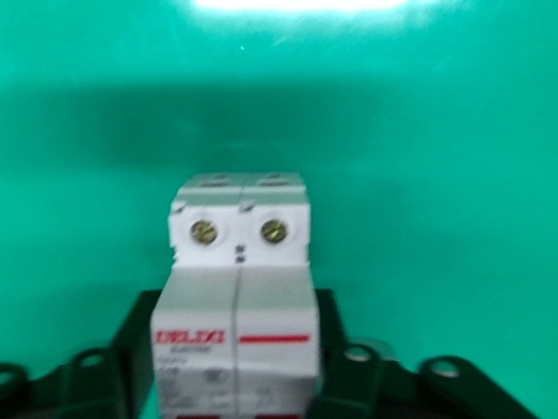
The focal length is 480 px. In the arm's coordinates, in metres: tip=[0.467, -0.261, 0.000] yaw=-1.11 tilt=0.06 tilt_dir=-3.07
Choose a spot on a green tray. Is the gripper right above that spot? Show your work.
Green tray: at (20, 152)
Going straight down, the gripper lands at: (237, 305)
Offset right in the picture ≈ -0.073 m
Offset up in the picture ≈ 0.056 m
Picture right, in the arm's axes = (cos(yaw), sin(yaw)) = (cos(-1.11), sin(-1.11)) = (0.445, -0.896)
Picture up, in the arm's axes = (-sin(yaw), cos(yaw)) = (0.896, 0.445)
Move = offset right × picture right + offset up × picture up = -0.073 × (0.445, -0.896) + 0.056 × (0.896, 0.445) = (0.018, 0.090) m
Goal = tip + move = (0.467, -0.261) + (0.018, 0.090) = (0.485, -0.171) m
Length of the move = √(0.018² + 0.090²) = 0.092 m
Lined up (within 0.02 m)? 0.092 ≥ 0.02, so no
